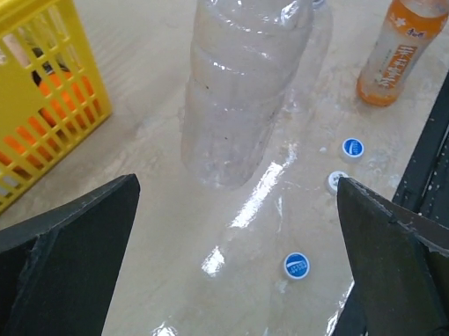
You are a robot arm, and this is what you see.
At what distance from the camera does the blue cap near [297, 265] appear, in inches?
15 in
At what distance from the camera does the yellow basket near [19, 90] appear, in inches?
13 in
At what distance from the camera does the orange bottle near [403, 45] appear, in inches?
16 in
How far to the side of the end effector does the orange bottle near [403, 45] lie, in inches?
7 in to the right
Q: lateral offset of the yellow basket near [19, 90] from the end effector's fingertips. Use inches.
9 in to the left
